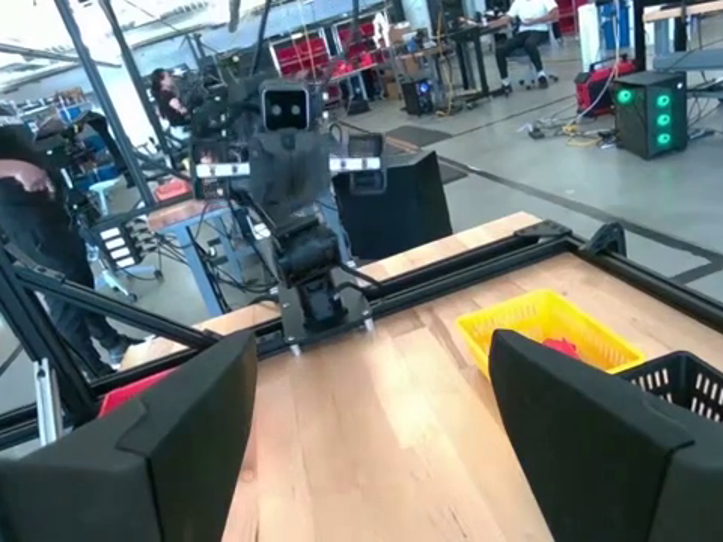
The arm's lateral step to align the jaws with the black basket at pixel x=677, y=377 is 26.8 cm to the right.
In image space, the end effector points at the black basket at pixel x=677, y=377 after moving down.
For the fingertips to be even with the black basket at pixel x=677, y=377, the arm must advance 24.1 cm.
